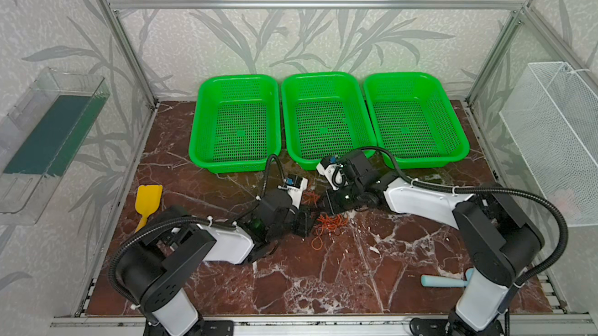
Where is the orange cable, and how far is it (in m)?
(344, 231), 0.920 m
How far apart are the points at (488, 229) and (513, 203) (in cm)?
6.8
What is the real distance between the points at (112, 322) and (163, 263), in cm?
47.1
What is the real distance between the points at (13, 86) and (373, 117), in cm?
89.9
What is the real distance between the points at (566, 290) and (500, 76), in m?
0.644
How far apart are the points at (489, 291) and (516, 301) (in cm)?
36.2
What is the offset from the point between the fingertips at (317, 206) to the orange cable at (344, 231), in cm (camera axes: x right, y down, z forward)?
7.5, 7.1, 0.3
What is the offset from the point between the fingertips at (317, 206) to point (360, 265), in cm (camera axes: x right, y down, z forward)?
10.8, 14.1, -5.5
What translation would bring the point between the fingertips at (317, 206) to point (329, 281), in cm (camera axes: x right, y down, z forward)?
2.7, 16.9, -8.2
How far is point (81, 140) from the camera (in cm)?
70.6
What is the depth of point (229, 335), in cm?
75.2
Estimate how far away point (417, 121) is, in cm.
117.0
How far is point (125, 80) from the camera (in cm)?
111.8
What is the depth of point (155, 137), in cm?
113.2
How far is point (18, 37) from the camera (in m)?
0.687
